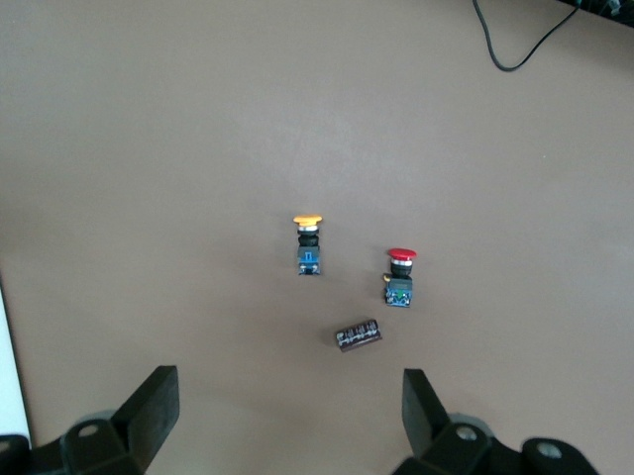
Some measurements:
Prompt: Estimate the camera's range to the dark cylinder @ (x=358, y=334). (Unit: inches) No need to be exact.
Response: 21 in.

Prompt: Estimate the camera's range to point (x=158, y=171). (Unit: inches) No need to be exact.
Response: 22 in.

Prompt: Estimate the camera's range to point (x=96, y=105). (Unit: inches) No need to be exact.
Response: 21 in.

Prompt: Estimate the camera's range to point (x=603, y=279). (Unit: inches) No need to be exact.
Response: 22 in.

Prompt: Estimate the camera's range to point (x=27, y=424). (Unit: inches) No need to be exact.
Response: 23 in.

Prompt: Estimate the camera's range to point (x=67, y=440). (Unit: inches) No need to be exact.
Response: 4 in.

